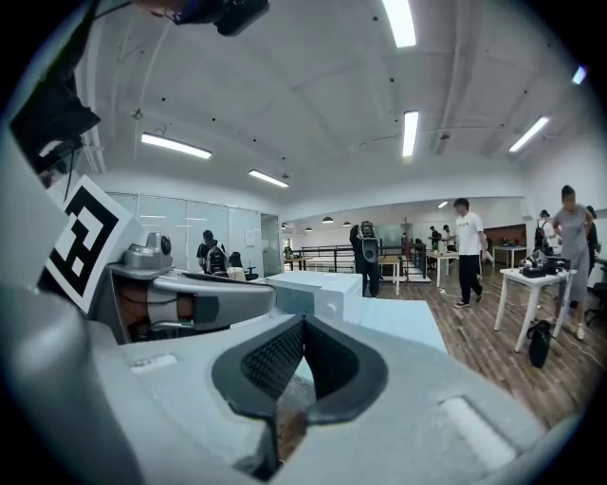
**Question:** Check whether the distance from the camera to point x=377, y=159 exceeds 26 feet.
[A] Yes
[B] No
**Answer:** [B]

**Question:** Find the depth of point x=401, y=287.
[A] 15 feet
[B] 24 feet
[C] 6 feet
[D] 10 feet
**Answer:** [D]

**Question:** Is the camera closer to point x=196, y=129 than to point x=222, y=138?
[A] Yes
[B] No
**Answer:** [A]

**Question:** So which is further, point x=282, y=281 or point x=231, y=125?
[A] point x=231, y=125
[B] point x=282, y=281
**Answer:** [A]

**Question:** Can you measure point x=196, y=129 to point x=377, y=159?
[A] 10 feet
[B] 15 feet
[C] 7 feet
[D] 4 feet
**Answer:** [B]

